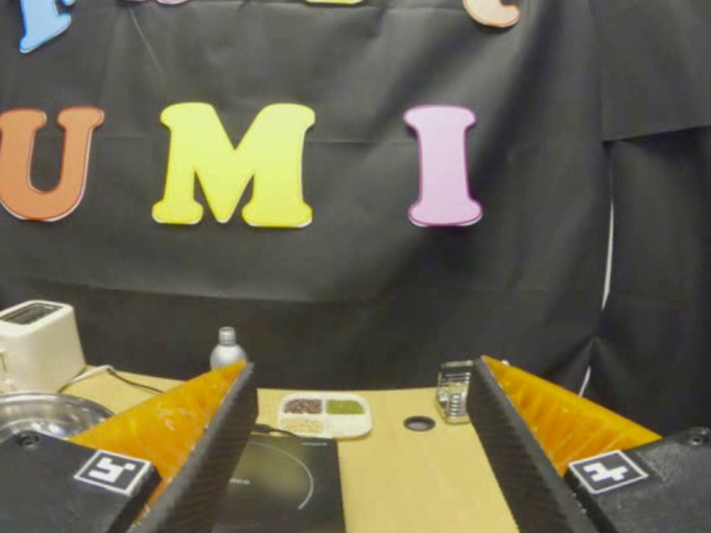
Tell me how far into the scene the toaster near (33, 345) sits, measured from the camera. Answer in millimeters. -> Approximately 576 mm
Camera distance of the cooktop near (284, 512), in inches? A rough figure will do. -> Approximately 16 in
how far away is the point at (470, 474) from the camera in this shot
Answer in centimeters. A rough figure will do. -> Approximately 53 cm
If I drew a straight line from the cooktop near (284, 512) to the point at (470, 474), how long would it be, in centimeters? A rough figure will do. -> Approximately 27 cm
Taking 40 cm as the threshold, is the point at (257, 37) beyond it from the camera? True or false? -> True
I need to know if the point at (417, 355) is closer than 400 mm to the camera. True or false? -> False
